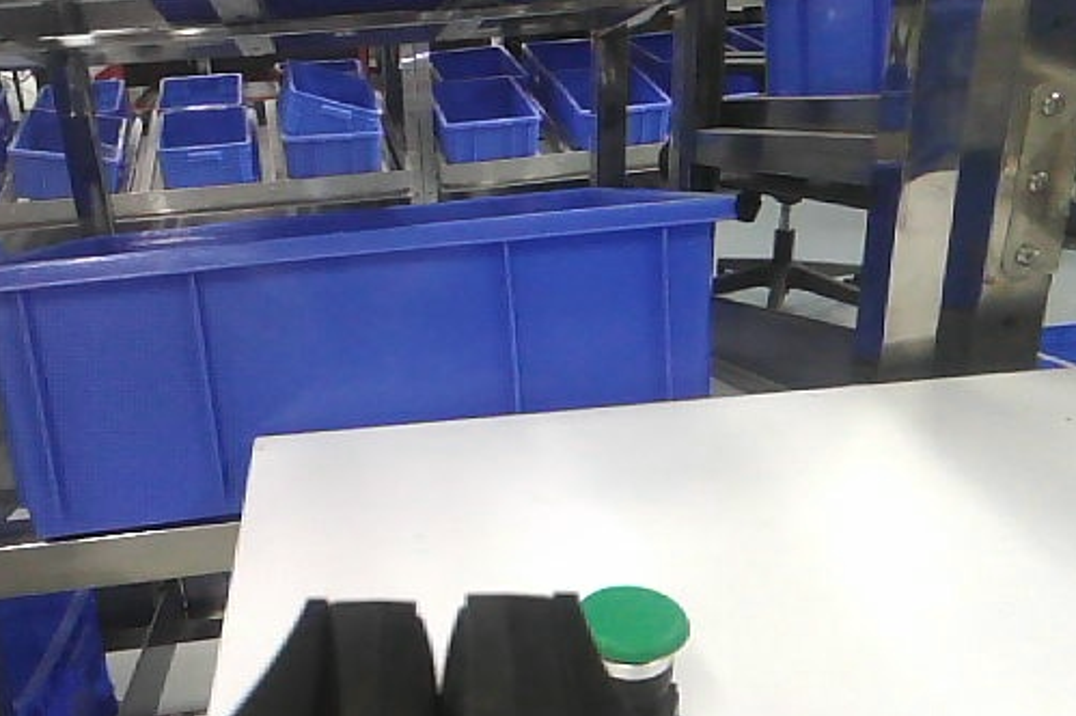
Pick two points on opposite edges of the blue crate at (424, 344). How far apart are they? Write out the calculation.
Real span ~ 44.1 cm
Edges: (1, 398), (709, 309)
Span in the image = sqrt((709 - 1)**2 + (398 - 309)**2) = 714 px
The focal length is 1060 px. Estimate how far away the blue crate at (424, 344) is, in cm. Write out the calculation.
Depth = focal length * real span / span in the image = 1060 * 44.1 / 714 = 65.5 cm
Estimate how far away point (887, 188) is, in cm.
67.1
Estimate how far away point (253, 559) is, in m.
0.519
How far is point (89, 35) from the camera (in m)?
1.093
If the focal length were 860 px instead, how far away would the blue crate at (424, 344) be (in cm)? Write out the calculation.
Depth = focal length * real span / span in the image = 860 * 44.1 / 714 = 53.1 cm
